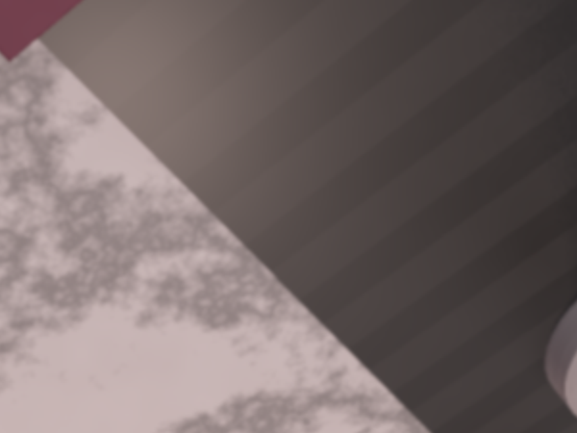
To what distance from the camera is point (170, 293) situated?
359 mm

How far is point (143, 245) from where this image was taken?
34.2 centimetres

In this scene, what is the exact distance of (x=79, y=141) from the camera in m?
0.309

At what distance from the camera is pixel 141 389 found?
15.07 inches

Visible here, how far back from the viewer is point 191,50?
0.304 metres

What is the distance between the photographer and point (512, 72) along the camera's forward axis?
0.352m

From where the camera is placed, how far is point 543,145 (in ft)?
1.237

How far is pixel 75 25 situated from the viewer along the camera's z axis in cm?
28.6

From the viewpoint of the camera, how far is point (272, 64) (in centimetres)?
31.7
